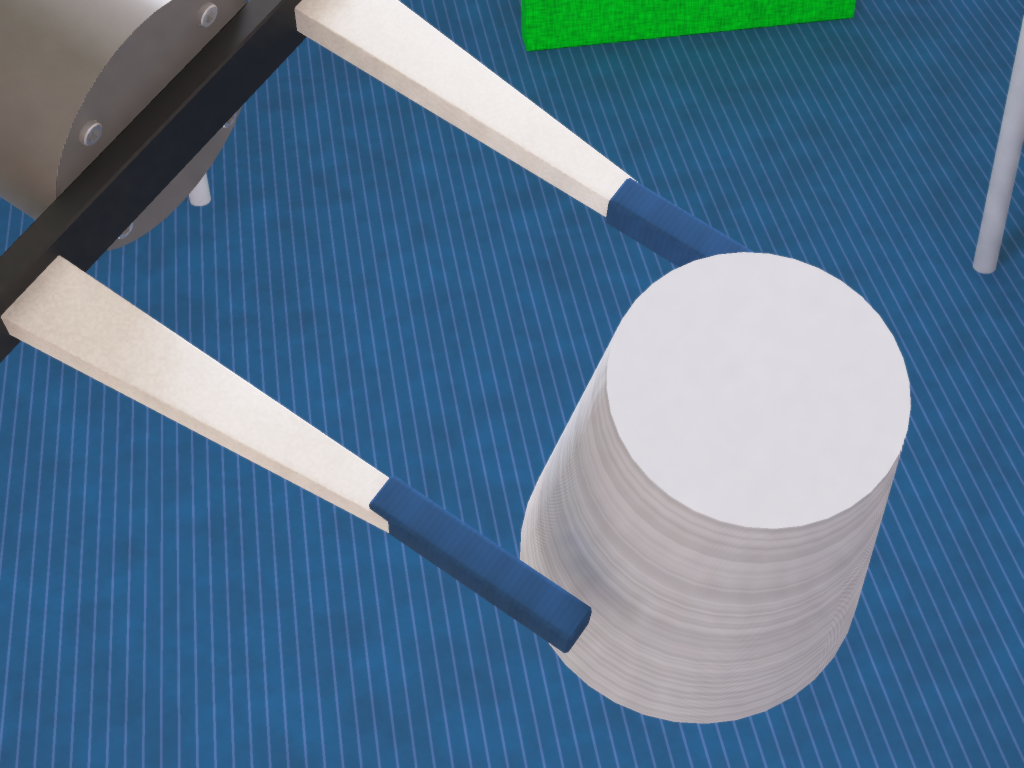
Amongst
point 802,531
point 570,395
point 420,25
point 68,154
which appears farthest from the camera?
point 570,395

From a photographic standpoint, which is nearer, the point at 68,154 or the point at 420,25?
the point at 68,154

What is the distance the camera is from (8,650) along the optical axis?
1.663 meters

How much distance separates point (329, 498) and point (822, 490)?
91 mm

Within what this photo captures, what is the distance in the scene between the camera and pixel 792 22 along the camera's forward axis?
252.8 cm

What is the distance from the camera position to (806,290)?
0.275 meters

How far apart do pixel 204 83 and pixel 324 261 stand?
1810 millimetres

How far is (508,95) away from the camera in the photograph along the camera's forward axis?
334mm

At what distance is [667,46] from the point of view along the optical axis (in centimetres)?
249.7

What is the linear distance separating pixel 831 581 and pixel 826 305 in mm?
48

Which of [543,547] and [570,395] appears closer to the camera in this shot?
[543,547]

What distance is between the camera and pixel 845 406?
0.872 ft

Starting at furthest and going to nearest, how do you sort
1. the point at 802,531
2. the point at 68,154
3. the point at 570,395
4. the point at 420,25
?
the point at 570,395
the point at 420,25
the point at 68,154
the point at 802,531

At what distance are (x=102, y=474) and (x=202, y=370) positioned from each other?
1595mm

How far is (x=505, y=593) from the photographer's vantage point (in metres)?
0.288

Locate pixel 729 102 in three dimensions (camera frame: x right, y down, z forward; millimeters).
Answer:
(312, -404, 2378)

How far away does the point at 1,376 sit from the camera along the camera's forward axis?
6.475 ft

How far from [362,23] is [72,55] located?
6.3 centimetres

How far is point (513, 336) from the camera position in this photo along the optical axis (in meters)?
2.005

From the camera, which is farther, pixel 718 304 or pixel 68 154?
pixel 68 154

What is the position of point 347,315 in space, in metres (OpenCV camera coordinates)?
(-0.203, -0.084, 2.042)

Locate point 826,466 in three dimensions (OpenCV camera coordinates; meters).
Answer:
(0.050, 0.013, 0.261)

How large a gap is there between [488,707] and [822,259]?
0.806m
